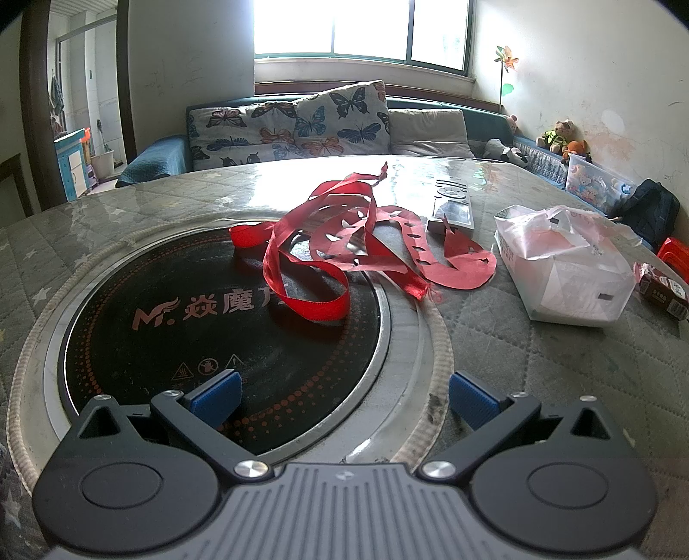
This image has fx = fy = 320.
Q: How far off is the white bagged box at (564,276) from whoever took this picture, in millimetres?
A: about 169 millimetres
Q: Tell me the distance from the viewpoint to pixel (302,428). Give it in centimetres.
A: about 13.8 centimetres
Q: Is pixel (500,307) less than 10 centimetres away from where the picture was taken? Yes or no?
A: no
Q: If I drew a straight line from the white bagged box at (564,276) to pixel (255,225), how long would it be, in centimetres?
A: about 23.1 centimetres
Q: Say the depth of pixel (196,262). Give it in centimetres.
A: about 24.0 centimetres
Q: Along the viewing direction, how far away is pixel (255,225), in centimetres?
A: about 25.0 centimetres
